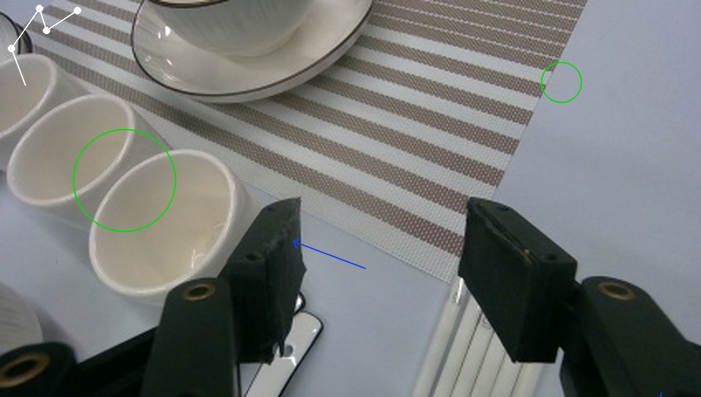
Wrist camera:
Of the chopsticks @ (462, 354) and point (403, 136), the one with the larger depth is point (403, 136).
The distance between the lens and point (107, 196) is 14.8 centimetres.
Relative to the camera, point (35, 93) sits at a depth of 21.2 centimetres.
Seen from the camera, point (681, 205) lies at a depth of 17.7 centimetres.
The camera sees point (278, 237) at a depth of 8.1 centimetres.
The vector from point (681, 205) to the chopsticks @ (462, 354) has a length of 13.3 centimetres.
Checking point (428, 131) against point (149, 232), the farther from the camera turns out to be point (428, 131).
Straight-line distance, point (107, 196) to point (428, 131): 16.9 centimetres.
